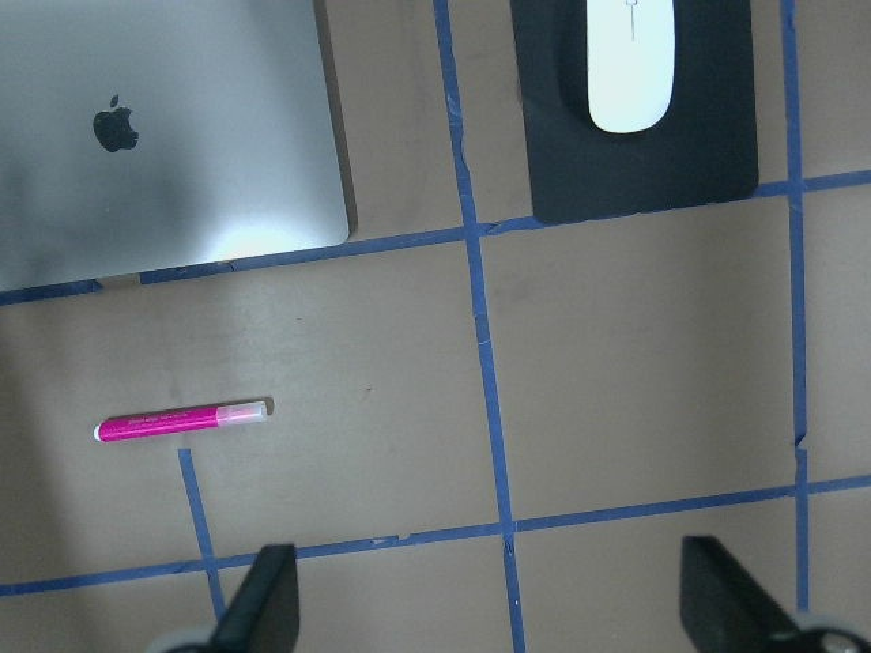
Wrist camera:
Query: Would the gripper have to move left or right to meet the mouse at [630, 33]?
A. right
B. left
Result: A. right
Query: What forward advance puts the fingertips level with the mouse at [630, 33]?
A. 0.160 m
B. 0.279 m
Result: B. 0.279 m
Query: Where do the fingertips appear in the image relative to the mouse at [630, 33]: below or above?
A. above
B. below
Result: B. below
